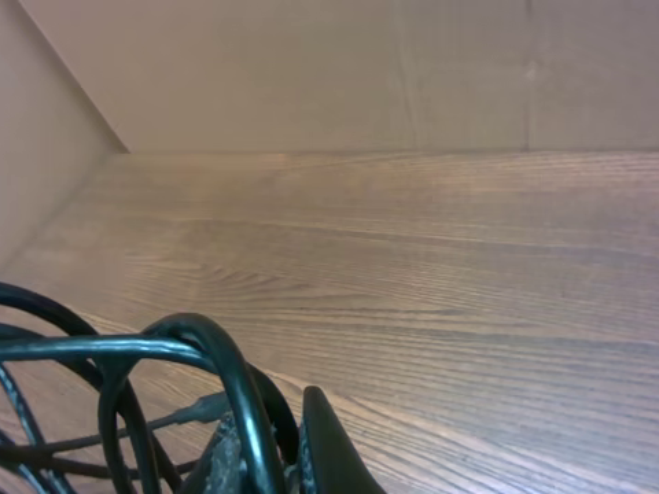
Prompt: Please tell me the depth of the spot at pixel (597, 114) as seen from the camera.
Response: Approximately 525 millimeters.

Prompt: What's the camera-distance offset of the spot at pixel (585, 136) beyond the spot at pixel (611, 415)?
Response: Approximately 179 millimeters.

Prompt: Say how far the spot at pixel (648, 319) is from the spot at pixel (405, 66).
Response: Approximately 379 millimeters.

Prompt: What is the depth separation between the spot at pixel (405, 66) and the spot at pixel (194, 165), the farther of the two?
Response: Approximately 282 millimeters.

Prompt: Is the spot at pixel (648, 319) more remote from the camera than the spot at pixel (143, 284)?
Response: No.

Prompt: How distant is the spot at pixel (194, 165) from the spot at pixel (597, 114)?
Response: Approximately 653 millimeters.

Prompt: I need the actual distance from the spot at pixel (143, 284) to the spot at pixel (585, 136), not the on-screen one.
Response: Approximately 630 millimeters.

